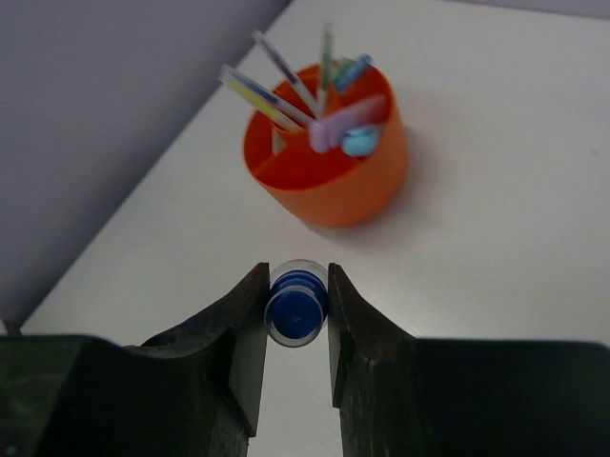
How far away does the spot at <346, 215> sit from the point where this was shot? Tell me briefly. Close to 13.6 in.
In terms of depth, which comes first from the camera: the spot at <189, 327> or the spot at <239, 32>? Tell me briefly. It looks like the spot at <189, 327> is nearer.
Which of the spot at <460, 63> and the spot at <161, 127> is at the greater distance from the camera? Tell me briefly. The spot at <161, 127> is deeper.
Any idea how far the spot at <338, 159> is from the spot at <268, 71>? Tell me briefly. My estimate is 11.7 in.
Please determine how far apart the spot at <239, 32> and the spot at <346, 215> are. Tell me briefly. They're about 17.2 in apart.
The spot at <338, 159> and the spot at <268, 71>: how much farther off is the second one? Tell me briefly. Roughly 8.8 in.
